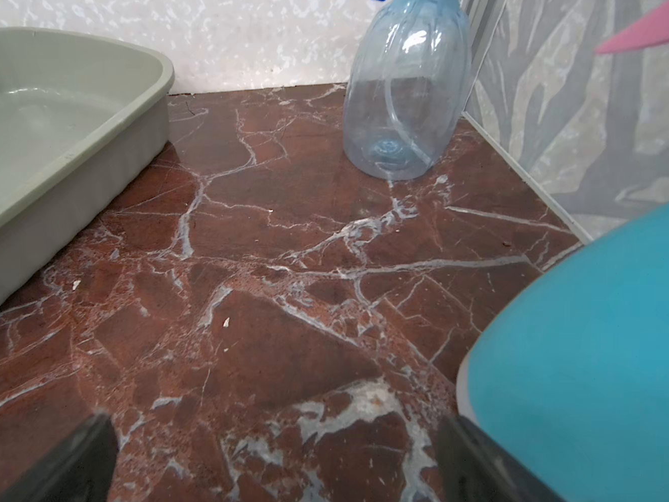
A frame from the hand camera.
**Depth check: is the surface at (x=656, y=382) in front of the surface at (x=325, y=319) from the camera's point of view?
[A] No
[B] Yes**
[B] Yes

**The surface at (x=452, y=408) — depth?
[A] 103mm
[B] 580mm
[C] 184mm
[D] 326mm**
[C] 184mm

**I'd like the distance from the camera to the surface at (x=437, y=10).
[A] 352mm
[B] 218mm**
[B] 218mm

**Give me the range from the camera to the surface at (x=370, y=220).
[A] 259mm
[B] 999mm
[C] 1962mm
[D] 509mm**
[A] 259mm

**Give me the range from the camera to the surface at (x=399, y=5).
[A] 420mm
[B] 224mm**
[B] 224mm

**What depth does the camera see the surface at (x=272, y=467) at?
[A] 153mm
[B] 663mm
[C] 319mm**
[A] 153mm

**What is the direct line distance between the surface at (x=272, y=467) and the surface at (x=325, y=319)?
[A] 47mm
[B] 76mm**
[B] 76mm

